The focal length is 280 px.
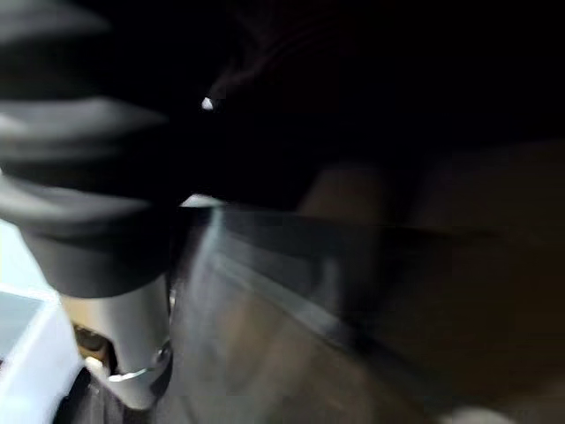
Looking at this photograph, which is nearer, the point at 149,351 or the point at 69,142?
the point at 69,142

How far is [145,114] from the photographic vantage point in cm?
4.8

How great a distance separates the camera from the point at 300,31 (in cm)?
6.7

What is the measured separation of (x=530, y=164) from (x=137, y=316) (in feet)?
0.33

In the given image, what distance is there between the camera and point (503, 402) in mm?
60

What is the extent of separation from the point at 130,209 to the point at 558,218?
90 millimetres

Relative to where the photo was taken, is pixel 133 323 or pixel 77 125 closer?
pixel 77 125

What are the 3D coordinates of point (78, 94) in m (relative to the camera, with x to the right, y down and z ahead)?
(-0.030, -0.020, 0.043)

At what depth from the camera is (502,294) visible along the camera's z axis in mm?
64

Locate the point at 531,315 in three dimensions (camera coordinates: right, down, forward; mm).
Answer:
(57, 20, 60)

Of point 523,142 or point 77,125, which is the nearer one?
point 77,125

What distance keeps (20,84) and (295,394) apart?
113 mm

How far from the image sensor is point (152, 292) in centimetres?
6.9

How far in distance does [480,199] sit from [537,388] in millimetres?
43

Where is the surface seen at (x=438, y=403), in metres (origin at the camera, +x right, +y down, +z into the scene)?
(0.042, 0.044, 0.070)

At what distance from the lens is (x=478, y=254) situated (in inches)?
2.71

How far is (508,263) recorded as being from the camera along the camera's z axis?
0.212 ft

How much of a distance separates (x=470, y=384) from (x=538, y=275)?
30mm

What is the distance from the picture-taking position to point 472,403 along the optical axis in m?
0.06

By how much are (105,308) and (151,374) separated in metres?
0.03

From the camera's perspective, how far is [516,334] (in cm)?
6.1
